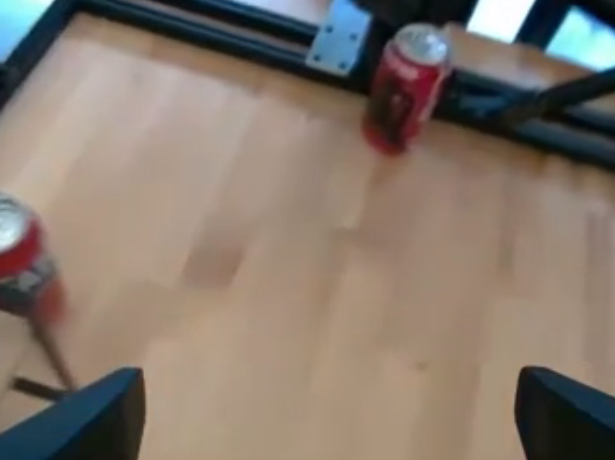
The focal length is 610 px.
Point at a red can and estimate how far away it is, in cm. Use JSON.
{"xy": [414, 67], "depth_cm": 55.2}
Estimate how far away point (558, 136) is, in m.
0.676
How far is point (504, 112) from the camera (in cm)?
65.7
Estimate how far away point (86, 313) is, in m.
0.518
